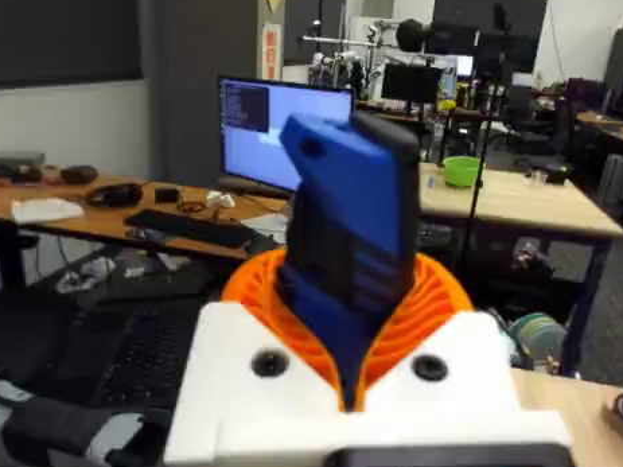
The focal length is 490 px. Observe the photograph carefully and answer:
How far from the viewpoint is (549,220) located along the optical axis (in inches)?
85.63

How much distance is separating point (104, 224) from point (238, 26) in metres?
1.96

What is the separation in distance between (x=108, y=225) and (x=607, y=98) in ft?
21.02

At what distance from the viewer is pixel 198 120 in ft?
11.16

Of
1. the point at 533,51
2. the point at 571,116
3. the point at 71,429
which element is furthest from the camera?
the point at 533,51

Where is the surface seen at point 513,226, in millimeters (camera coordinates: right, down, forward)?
(910, -31, 2181)

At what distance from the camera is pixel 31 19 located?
7.917ft

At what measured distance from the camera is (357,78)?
17.746 feet

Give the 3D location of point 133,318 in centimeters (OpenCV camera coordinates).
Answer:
(-35.6, 17.0, 100.8)

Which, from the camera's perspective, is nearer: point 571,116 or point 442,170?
point 442,170

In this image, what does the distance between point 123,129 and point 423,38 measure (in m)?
4.17

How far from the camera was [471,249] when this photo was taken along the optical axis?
2624 millimetres

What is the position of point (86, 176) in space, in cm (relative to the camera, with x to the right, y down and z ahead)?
(-94.4, -23.9, 211.2)

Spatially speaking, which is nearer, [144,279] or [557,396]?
[557,396]

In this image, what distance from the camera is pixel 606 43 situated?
633.0 centimetres

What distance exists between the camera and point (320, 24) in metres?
5.57

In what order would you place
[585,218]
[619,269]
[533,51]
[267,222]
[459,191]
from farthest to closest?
[533,51], [619,269], [459,191], [585,218], [267,222]

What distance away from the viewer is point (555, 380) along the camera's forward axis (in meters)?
0.90

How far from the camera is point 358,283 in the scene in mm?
164

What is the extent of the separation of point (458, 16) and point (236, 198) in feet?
18.32

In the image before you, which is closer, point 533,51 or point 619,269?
point 619,269

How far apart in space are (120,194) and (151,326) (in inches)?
42.16

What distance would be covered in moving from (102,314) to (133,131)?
2.49m
